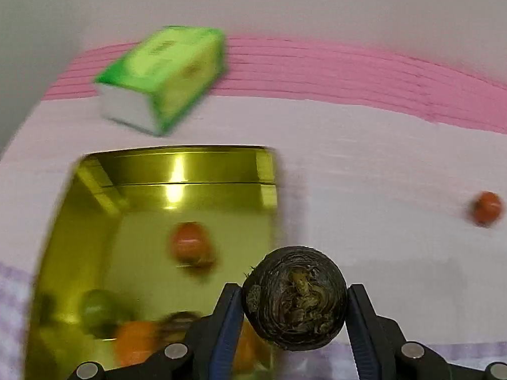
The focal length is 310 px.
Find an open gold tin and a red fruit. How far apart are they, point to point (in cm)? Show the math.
Open gold tin: pixel (62, 234), depth ≈ 19.3 cm
Red fruit: pixel (192, 244), depth ≈ 20.3 cm
Difference in the image plane ≈ 11.4 cm
Depth difference = 20.3 − 19.3 = 1.0 cm
Straight-line distance = √(difference in the image plane² + depth difference²) = √(11.4² + 1.0²) = 11.4 cm
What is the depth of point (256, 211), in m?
0.249
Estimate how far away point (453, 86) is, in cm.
36.8
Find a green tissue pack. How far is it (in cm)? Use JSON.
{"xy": [165, 77], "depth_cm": 25.6}
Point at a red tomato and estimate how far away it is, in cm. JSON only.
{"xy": [487, 207], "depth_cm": 24.0}
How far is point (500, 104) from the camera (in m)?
0.361
